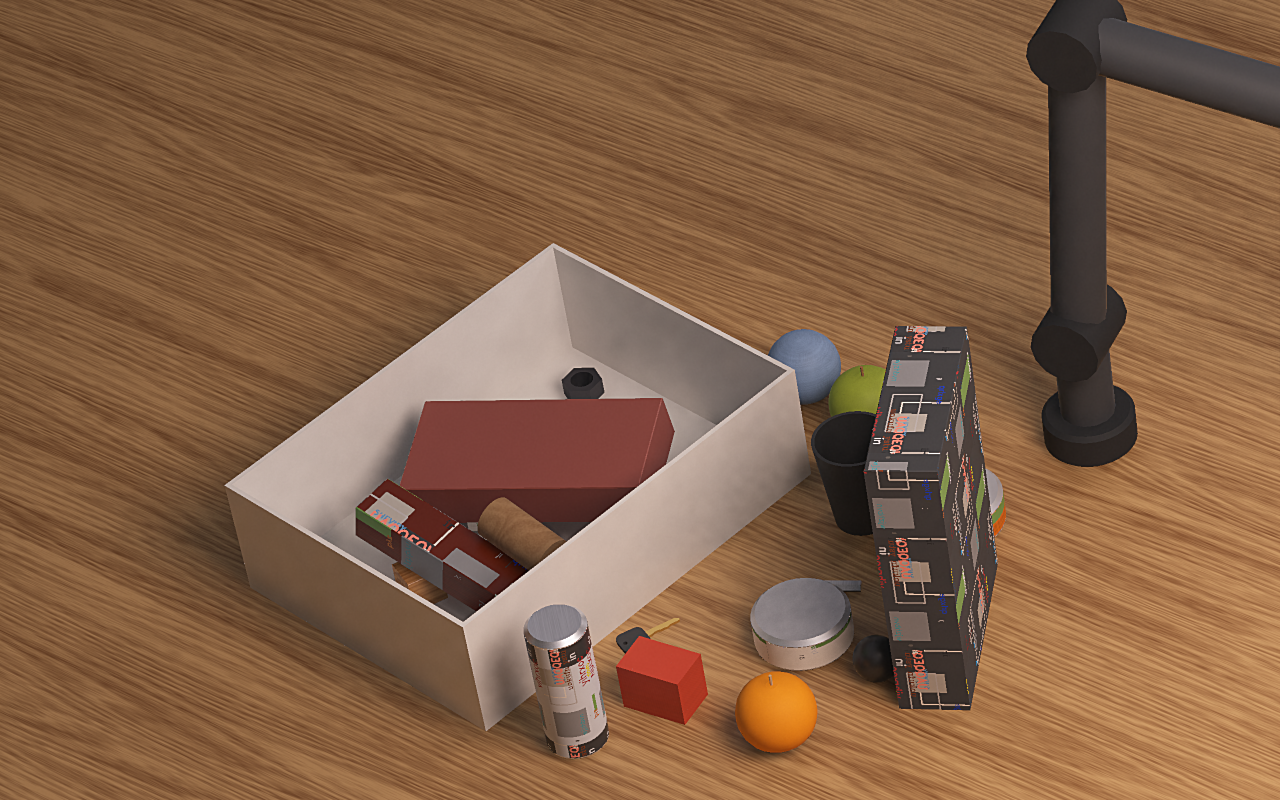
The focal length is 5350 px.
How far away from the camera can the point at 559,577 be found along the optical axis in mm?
4481

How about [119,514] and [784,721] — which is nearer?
[784,721]

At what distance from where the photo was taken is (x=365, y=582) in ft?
14.764

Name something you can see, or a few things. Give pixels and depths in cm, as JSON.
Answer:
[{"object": "nut", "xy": [583, 384], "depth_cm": 481.0}, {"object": "can", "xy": [566, 681], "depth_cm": 438.8}]

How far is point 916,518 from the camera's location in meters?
4.295

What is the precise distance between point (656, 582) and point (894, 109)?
684 millimetres

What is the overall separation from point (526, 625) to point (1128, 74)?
26.20 inches

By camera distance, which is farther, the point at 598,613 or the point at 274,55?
the point at 274,55

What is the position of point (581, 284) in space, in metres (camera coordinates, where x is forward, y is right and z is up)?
(4.780, -0.052, 0.103)

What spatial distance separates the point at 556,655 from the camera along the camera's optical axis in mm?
4369

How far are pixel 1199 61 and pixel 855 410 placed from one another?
522mm

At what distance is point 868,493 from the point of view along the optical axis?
4.287 m

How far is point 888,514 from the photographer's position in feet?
14.101

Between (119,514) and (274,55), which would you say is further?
(274,55)

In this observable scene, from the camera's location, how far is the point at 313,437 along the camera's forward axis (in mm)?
4647

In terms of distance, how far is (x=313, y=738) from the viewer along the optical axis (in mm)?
4514

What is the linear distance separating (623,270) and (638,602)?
0.464 meters

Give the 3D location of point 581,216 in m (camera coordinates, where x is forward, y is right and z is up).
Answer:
(5.004, -0.055, 0.172)
